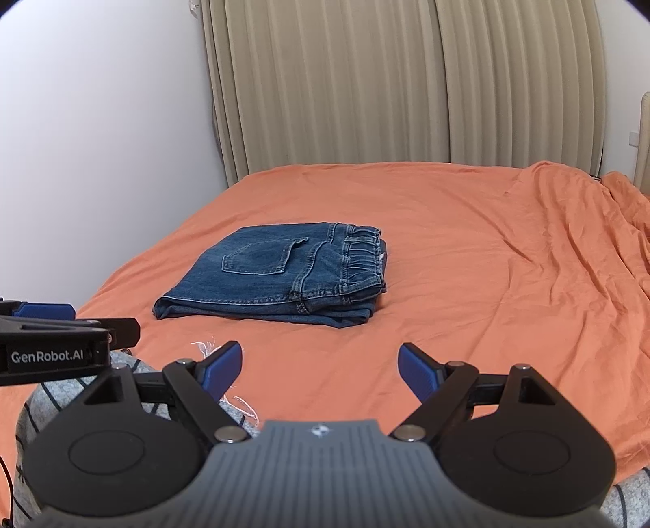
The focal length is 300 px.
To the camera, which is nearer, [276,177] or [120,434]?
[120,434]

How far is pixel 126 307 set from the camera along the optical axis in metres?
0.51

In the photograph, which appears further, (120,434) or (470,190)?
(470,190)

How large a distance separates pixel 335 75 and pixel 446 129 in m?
0.67

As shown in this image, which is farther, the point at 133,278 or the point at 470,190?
the point at 470,190

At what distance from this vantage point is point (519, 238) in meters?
0.58

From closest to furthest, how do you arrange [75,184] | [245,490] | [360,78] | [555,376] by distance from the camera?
[245,490] < [555,376] < [75,184] < [360,78]

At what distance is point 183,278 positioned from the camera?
21.38 inches

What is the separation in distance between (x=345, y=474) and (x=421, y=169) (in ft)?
3.53

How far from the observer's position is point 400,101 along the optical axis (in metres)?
1.41

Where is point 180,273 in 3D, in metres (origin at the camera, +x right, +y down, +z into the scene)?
(-0.318, -0.006, 0.595)

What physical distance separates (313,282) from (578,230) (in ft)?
2.04

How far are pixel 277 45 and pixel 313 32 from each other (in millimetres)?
216

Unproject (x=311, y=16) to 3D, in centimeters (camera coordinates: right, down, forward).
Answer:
(-10.2, -142.0, 120.9)

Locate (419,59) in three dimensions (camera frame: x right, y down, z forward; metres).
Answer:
(0.475, -1.148, 1.263)

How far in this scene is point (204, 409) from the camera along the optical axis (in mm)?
66

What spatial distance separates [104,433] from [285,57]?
5.912 ft

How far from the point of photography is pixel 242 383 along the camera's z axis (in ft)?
1.23

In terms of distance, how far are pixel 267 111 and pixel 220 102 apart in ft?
0.95

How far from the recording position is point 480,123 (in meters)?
1.34

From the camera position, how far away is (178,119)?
122.8 cm

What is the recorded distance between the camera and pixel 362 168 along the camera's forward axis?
1.07 meters

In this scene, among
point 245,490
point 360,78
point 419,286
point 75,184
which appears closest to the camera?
point 245,490
